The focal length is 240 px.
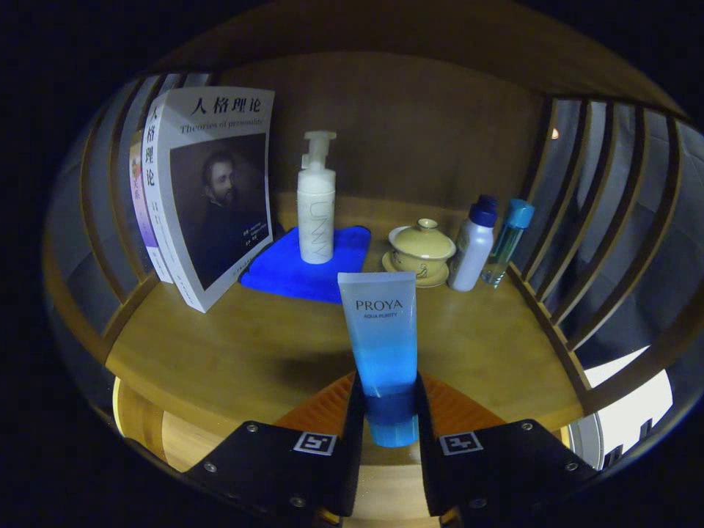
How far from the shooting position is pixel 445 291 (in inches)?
11.15

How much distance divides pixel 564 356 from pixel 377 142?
0.389m

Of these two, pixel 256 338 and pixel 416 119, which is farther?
pixel 416 119

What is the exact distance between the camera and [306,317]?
23.9cm

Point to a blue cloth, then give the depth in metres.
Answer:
[294,275], 0.267 metres

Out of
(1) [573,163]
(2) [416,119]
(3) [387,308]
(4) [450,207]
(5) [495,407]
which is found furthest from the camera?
(4) [450,207]

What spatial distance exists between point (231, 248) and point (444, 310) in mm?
261

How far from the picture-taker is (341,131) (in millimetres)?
283

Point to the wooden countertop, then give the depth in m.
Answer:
[243, 352], 0.195 m

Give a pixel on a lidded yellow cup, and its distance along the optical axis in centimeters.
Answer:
[421, 253], 25.0 centimeters

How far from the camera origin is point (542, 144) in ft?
0.743

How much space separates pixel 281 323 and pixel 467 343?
0.630 feet

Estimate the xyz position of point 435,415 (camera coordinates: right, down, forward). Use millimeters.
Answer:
(32, 72, 76)

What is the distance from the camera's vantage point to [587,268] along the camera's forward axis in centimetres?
16.1

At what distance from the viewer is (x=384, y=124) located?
270mm

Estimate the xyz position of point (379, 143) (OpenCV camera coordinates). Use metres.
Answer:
(0.031, -0.189, 0.289)

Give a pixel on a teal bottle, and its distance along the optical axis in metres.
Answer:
(507,242), 0.262 metres

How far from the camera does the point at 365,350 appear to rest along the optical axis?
0.337ft

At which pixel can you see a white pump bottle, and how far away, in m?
(316, 213), 0.257 m

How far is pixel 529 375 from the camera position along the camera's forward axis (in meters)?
0.166

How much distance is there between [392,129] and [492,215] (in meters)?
0.187

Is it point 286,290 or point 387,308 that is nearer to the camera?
point 387,308
